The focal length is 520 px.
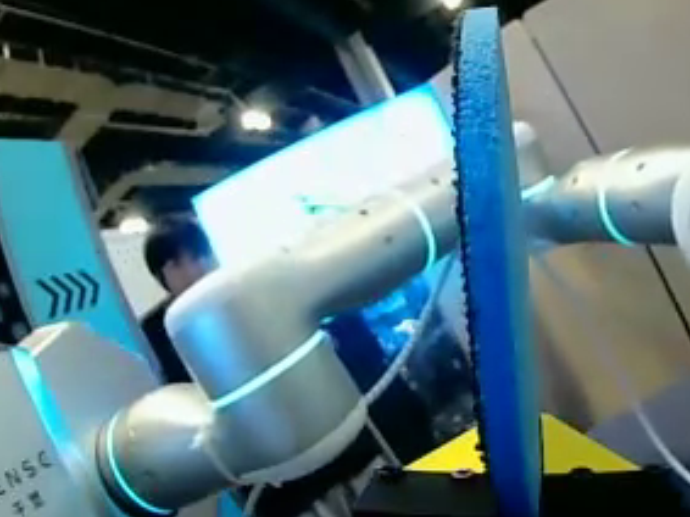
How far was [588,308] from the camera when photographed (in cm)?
190.0

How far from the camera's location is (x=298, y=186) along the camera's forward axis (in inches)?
75.96

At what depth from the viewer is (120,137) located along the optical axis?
517.3 centimetres

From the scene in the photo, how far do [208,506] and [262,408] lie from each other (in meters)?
0.281

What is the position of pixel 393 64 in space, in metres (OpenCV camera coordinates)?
(0.461, -2.164, 5.501)

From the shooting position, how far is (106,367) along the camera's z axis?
0.563 m

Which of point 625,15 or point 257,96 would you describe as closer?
point 625,15

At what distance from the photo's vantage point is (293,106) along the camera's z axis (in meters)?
5.586

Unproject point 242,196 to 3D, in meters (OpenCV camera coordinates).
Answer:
(-0.398, -0.225, 1.926)

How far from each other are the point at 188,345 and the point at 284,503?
102.8 centimetres

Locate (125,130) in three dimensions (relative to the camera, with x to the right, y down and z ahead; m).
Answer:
(-2.468, -1.272, 5.108)

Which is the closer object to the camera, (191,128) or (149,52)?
(149,52)

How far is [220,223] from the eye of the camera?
1921mm

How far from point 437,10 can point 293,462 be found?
5587 millimetres

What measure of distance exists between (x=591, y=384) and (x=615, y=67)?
133.5cm

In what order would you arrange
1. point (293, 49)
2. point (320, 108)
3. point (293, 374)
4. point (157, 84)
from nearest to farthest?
1. point (293, 374)
2. point (157, 84)
3. point (293, 49)
4. point (320, 108)

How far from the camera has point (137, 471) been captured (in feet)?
1.497

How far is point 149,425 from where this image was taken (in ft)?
1.504

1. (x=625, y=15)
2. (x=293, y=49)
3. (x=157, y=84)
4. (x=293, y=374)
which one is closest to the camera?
(x=293, y=374)

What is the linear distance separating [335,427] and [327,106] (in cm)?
567.5

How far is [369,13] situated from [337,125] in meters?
4.005

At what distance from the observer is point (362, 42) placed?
210.74 inches

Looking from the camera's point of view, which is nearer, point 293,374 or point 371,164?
point 293,374
